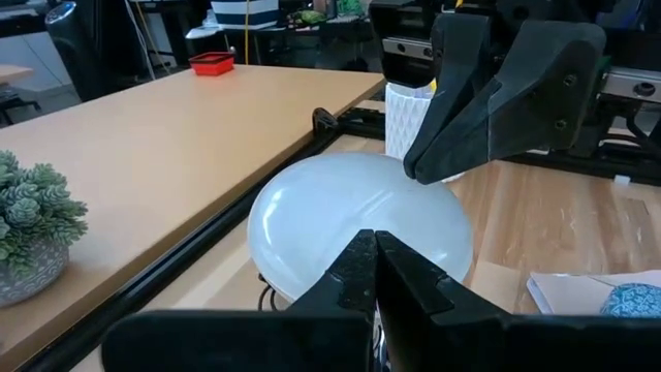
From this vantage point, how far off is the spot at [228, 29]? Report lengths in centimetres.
Maybe 220.3 centimetres.
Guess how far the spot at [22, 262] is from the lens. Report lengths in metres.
It's 0.303 metres away.
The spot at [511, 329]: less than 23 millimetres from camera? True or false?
False.
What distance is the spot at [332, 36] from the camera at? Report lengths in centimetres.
Somewhere near 195.5 centimetres.
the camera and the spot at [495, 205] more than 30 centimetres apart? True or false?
True.
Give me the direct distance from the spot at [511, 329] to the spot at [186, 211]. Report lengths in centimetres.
Somewhere around 47.3 centimetres.
